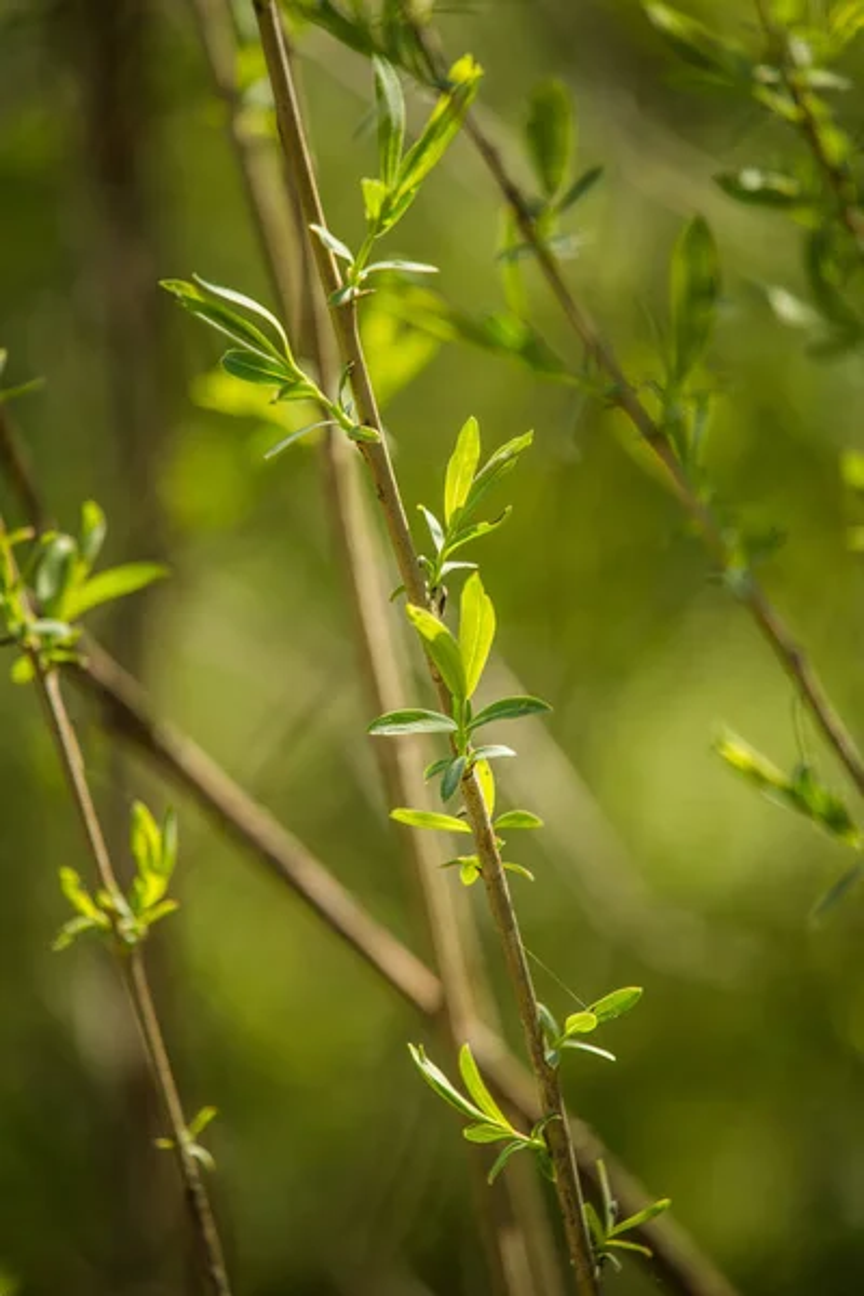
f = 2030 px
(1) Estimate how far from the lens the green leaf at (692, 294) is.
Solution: 40.3 centimetres.
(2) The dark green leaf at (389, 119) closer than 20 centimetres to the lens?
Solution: Nope.
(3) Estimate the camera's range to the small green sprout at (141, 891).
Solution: 37.4 centimetres.
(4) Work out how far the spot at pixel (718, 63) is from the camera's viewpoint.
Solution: 41.1 centimetres.
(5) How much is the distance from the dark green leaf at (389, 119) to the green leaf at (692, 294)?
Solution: 10.1 centimetres.
